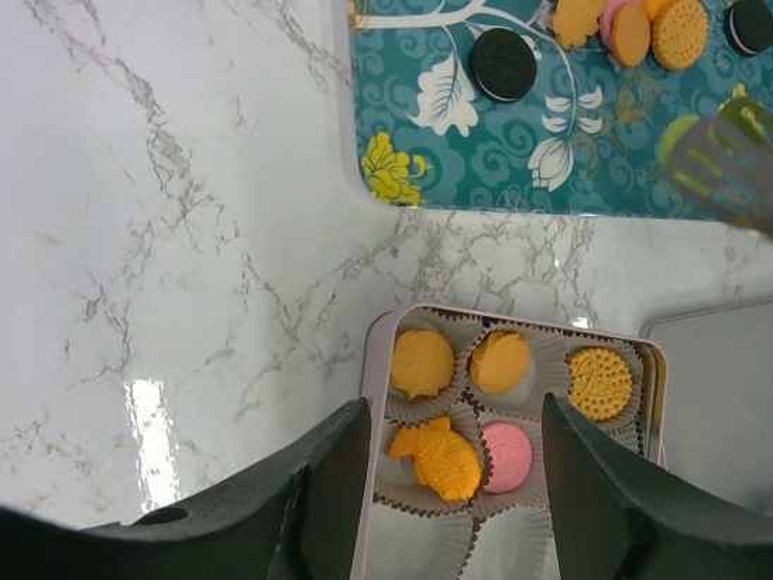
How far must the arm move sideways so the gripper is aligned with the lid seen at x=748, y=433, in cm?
23.8 centimeters right
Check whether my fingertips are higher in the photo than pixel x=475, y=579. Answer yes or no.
yes
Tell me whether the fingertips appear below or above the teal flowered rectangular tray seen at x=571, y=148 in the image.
below
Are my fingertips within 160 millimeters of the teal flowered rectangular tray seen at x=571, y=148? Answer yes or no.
no
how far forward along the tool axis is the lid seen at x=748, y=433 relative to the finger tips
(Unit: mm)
146 millimeters
